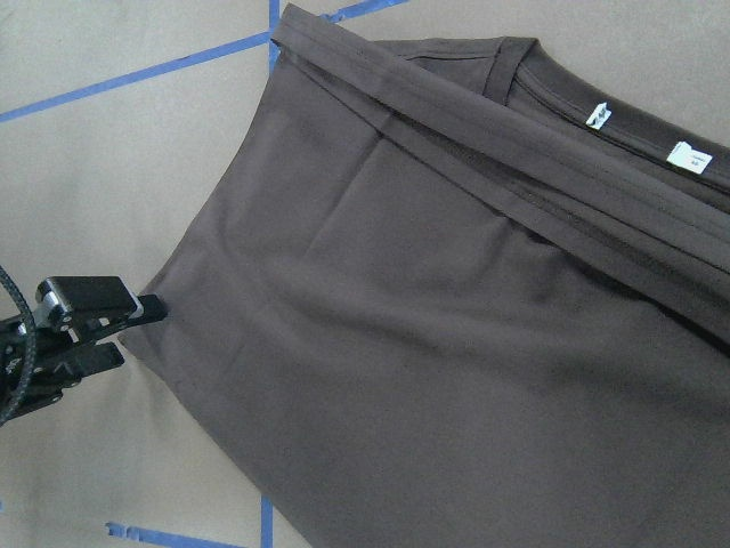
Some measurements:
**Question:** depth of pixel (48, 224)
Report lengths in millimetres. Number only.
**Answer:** 505

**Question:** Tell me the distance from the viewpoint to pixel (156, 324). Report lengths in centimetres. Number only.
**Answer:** 43.1

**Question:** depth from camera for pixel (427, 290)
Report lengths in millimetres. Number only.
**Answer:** 343

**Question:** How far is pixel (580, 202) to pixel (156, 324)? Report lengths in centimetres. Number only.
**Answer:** 33.1

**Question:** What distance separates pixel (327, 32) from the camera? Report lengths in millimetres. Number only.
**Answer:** 398

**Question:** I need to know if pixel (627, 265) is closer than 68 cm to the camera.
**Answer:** Yep

